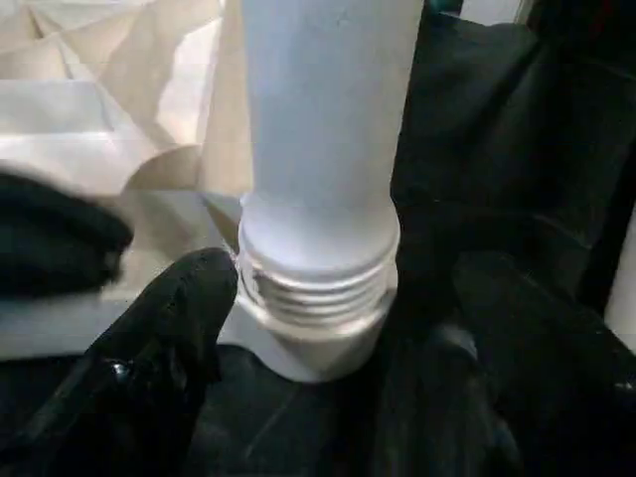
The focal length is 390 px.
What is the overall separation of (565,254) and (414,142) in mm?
108

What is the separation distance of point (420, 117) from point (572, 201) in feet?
0.356

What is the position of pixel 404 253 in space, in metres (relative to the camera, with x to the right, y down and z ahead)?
(0.039, 0.005, 0.174)

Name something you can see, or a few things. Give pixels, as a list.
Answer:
- corner socket (318, 348)

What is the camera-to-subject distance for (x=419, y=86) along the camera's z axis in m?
0.298

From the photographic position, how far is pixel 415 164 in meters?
0.224

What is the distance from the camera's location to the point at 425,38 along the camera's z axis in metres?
0.380

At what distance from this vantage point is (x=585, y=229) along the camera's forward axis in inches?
7.40

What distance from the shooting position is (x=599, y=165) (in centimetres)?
22.7

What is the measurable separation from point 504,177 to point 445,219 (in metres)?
0.055

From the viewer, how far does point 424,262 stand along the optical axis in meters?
0.170

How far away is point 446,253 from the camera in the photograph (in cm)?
17.5

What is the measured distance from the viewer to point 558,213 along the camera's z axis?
0.645ft

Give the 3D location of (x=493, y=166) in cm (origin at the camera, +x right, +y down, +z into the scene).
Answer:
(10.2, -4.5, 22.5)
